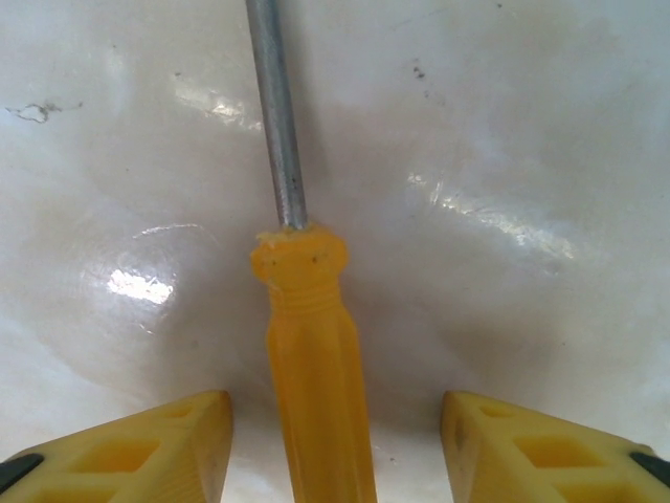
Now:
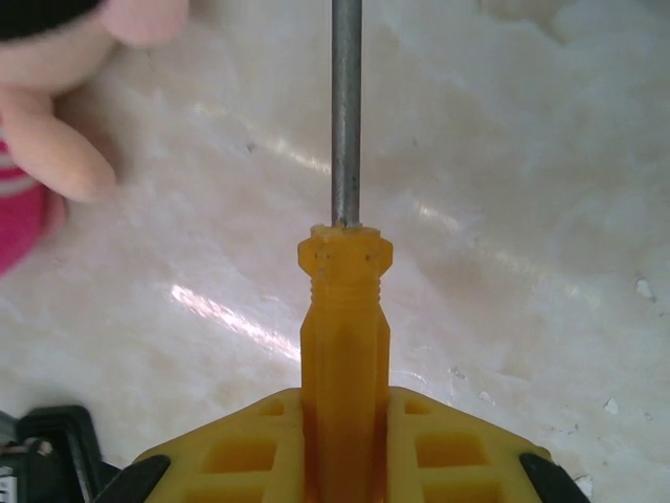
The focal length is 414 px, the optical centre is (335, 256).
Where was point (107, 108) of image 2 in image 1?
out of view
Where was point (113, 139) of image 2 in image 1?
out of view
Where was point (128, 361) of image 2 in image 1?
out of view
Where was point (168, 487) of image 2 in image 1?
on the gripper
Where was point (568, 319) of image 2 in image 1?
out of view
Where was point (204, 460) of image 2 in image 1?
on the gripper
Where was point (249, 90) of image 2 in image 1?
out of view
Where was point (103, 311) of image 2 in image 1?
out of view
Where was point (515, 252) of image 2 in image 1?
[629, 288]
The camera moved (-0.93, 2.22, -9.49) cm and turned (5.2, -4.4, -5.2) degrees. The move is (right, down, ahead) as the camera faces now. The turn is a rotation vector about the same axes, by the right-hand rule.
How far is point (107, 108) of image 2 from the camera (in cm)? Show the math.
In image 1: out of view, so can't triangulate
Depth by eye ≈ 18.1 cm
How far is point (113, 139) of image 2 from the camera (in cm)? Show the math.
In image 1: out of view, so can't triangulate
Depth by eye ≈ 18.4 cm
